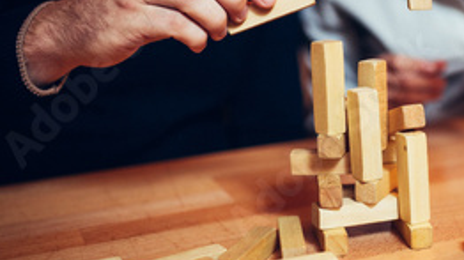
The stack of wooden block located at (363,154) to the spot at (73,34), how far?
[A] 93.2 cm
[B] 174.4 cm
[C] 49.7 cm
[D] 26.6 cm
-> [D] 26.6 cm
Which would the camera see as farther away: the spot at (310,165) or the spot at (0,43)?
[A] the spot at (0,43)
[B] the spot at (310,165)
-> [A] the spot at (0,43)
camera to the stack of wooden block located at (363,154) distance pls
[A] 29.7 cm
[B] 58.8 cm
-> [B] 58.8 cm
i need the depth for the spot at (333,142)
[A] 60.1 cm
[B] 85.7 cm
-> [A] 60.1 cm
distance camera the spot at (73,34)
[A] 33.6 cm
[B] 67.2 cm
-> [B] 67.2 cm
